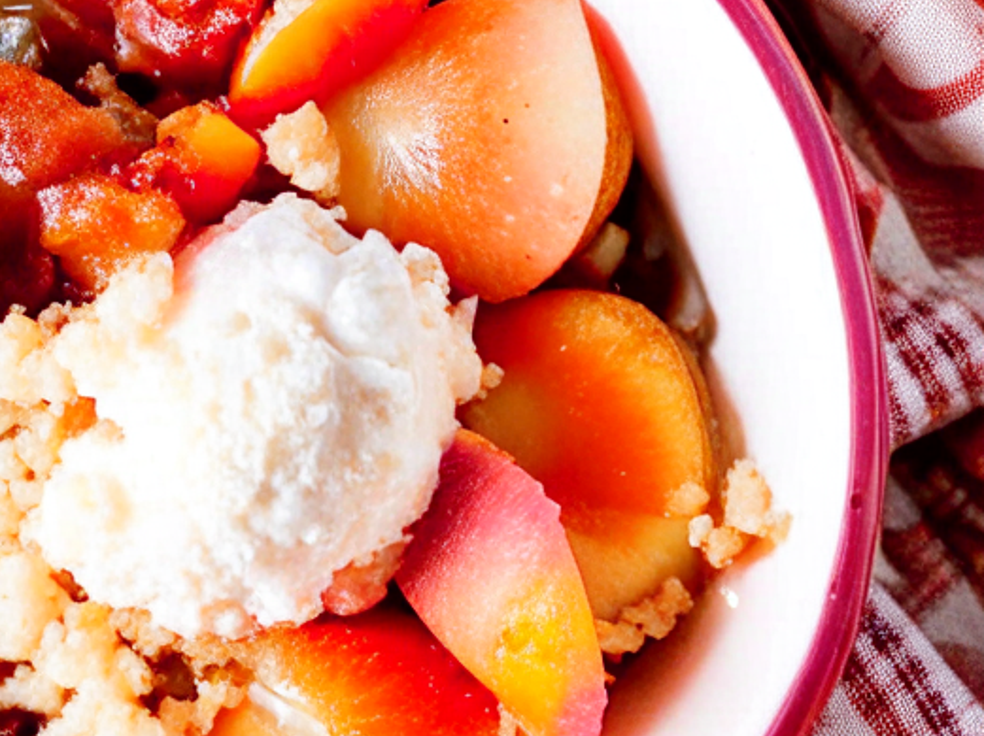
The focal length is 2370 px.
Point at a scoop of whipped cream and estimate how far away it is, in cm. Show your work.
Pixel: (254, 418)
Edges: (87, 591), (424, 248)
Size in the image = sqrt((424 - 87)^2 + (591 - 248)^2) = 481 px
Physical size ≈ 5.2 cm
Distance = focal length * physical size / size in the image = 2370 * 5.2 / 481 = 25.6 cm
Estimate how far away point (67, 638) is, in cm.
26.4
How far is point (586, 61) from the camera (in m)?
0.272
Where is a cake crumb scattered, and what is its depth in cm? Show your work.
Pixel: (644, 619)
Edges: (601, 648), (690, 591)
Size in the image = sqrt((690 - 601)^2 + (648 - 591)^2) = 106 px
Physical size ≈ 1.2 cm
Distance = focal length * physical size / size in the image = 2370 * 1.2 / 106 = 26.8 cm
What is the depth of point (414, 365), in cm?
25.9
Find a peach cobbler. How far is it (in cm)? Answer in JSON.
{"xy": [214, 382], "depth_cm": 25.7}
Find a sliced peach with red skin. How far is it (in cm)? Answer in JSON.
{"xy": [510, 599], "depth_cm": 25.9}
